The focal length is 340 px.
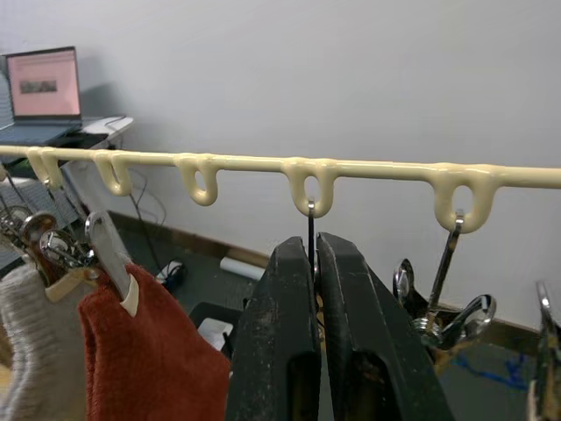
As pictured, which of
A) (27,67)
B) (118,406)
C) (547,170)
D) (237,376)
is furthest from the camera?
(27,67)

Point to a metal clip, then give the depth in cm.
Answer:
(310, 216), 12.2 cm

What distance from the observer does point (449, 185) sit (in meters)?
0.087

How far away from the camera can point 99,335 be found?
14.9cm

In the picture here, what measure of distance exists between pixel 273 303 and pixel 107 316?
0.117m

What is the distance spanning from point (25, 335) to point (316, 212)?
150 millimetres

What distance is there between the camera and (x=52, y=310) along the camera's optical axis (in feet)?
0.536

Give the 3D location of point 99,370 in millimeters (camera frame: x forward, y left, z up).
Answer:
(146, 79, -71)

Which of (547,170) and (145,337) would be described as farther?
(145,337)

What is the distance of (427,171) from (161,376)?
0.159m

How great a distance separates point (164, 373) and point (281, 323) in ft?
0.466

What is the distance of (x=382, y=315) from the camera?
0.215 feet

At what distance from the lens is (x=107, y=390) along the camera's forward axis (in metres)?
0.146

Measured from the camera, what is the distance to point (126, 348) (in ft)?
0.508

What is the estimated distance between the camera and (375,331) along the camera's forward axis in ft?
0.204

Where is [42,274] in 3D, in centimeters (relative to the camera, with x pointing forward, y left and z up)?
(16.2, 11.4, -3.3)

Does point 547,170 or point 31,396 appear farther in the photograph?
point 31,396

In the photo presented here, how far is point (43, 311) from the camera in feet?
0.531
